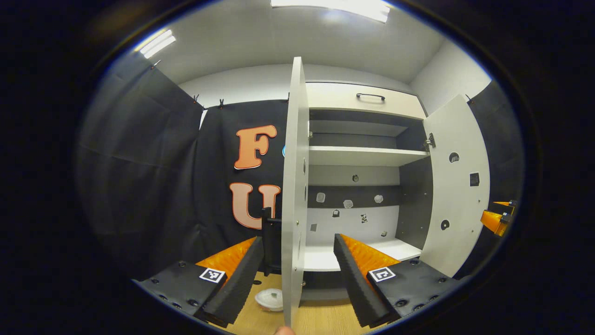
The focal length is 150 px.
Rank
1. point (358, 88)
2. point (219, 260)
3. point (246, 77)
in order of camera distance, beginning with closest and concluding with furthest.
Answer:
1. point (219, 260)
2. point (358, 88)
3. point (246, 77)

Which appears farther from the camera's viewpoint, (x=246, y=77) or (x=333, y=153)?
(x=246, y=77)

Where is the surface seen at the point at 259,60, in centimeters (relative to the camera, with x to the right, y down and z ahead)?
(-39.3, -130.8, 112.8)

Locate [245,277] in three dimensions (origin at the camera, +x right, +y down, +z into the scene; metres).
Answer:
(-0.037, 0.089, 0.076)

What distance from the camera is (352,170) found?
12.57 inches

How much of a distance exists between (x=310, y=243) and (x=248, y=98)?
108.7 centimetres

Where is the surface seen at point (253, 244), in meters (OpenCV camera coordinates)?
(-0.041, 0.080, 0.120)

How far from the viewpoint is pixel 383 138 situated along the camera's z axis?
12.58 inches

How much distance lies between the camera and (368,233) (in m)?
0.29

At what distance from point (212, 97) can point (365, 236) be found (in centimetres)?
140.4

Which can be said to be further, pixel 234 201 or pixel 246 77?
pixel 246 77

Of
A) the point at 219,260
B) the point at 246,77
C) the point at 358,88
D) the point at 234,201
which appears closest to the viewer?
the point at 219,260

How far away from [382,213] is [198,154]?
607mm

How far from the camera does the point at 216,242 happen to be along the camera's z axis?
399 mm

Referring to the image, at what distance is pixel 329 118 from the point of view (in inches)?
10.39

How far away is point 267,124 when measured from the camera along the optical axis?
0.46 metres

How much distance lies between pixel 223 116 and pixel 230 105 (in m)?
0.06

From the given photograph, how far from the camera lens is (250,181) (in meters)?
0.42

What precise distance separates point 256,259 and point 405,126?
36.1 centimetres

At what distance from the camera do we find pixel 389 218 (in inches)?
11.45

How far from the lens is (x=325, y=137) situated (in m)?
0.34

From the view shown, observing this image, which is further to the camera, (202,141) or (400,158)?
(202,141)

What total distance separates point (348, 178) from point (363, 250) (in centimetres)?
23.5
